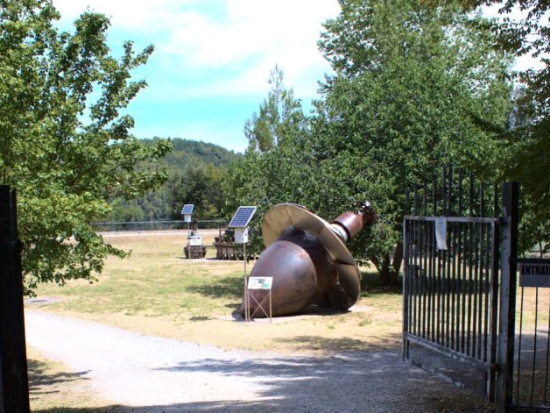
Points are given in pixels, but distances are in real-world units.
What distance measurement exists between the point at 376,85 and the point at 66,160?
558 inches

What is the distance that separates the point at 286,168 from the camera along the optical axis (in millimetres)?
20372

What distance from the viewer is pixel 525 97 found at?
27.1 ft

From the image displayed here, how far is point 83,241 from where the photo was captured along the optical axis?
8.62m

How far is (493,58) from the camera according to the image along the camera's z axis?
3224 cm

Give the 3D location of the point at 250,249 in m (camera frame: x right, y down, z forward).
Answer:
(-0.89, 1.58, 23.04)

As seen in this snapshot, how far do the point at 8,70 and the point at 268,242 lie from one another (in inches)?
414

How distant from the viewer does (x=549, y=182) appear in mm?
6785

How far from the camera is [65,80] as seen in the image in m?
8.99

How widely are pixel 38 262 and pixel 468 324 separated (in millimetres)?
5482

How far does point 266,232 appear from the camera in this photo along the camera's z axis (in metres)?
17.2

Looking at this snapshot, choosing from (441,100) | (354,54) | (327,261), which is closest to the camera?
(327,261)

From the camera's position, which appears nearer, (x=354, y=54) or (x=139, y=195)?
(x=139, y=195)

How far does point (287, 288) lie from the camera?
15217 mm

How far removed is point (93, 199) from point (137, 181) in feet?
3.39

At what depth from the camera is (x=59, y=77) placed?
29.9ft

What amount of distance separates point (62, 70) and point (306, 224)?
26.8 ft

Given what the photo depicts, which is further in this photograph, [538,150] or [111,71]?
[111,71]

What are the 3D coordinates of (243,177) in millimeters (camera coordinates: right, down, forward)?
(-1100, -995, 21542)

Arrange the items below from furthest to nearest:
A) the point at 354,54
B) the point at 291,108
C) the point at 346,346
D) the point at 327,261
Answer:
the point at 291,108 → the point at 354,54 → the point at 327,261 → the point at 346,346

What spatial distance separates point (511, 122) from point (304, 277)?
6093 millimetres

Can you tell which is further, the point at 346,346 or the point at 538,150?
the point at 346,346

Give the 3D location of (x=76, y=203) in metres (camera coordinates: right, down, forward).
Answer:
(-2.52, -0.03, 7.96)
